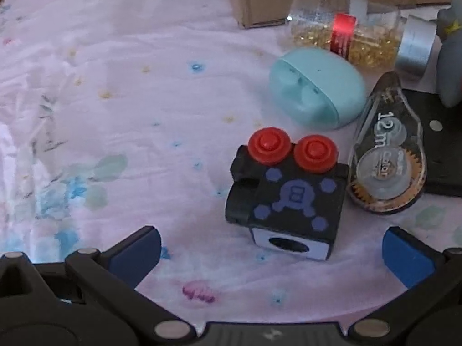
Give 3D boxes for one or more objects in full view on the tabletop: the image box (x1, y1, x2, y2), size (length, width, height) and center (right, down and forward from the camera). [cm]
black toy train: [225, 128, 349, 260], [4.8, 4.7, 2.8], [2.4, 1.0, 14.7] cm
light blue oval case: [269, 48, 367, 130], [5.4, 4.4, 2.1], [4.8, -4.5, 18.1] cm

